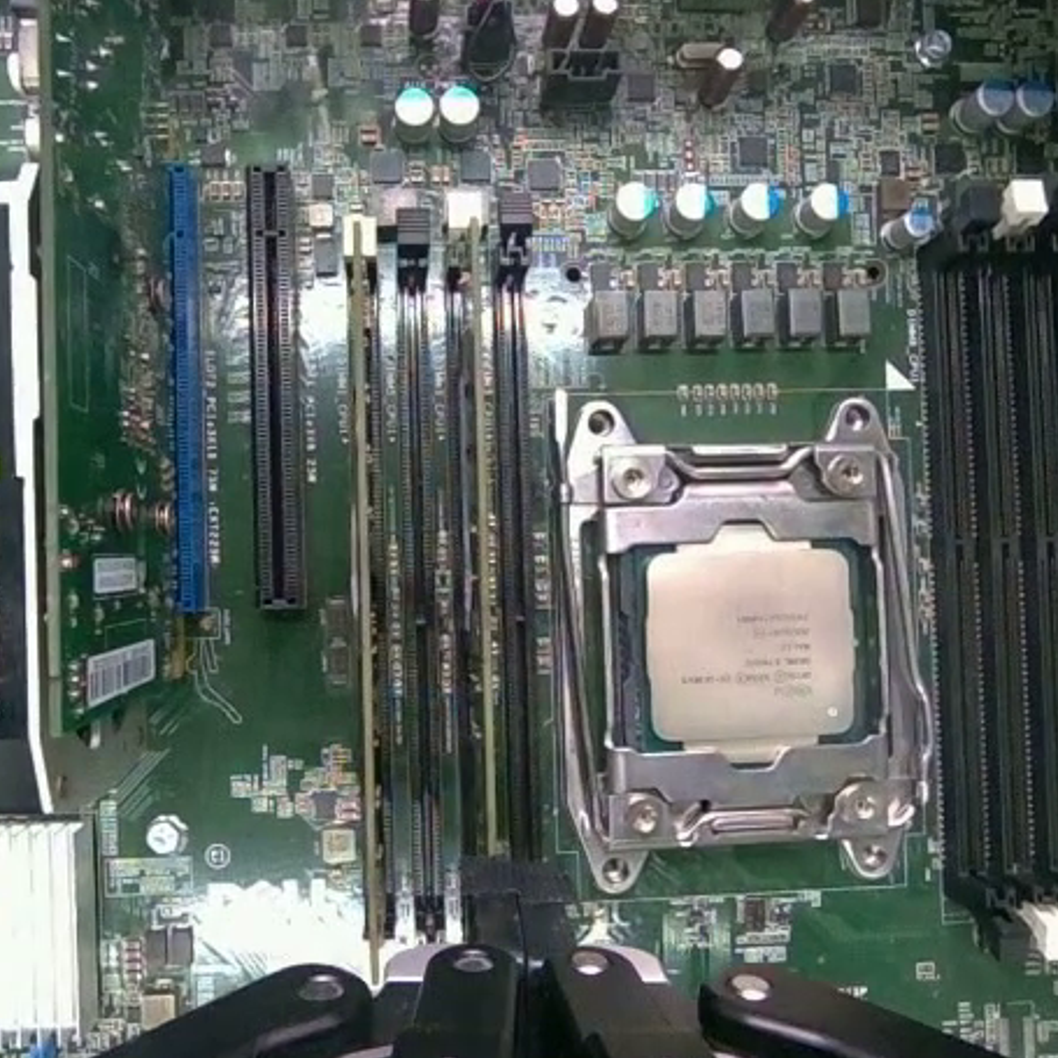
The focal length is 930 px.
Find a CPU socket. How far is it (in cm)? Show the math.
Pixel: (745, 698)
Edges: (557, 644), (912, 625)
Span in the image = √((912 - 557)² + (644 - 625)²) = 356 px
Physical span ≈ 7.6 cm
Depth = focal length · physical span / span in the image = 930 · 7.6 / 356 = 19.9 cm
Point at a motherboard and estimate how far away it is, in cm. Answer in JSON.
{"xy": [559, 431], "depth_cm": 19.1}
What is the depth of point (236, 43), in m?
0.194
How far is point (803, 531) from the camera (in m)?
0.191
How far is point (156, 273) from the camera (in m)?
0.169
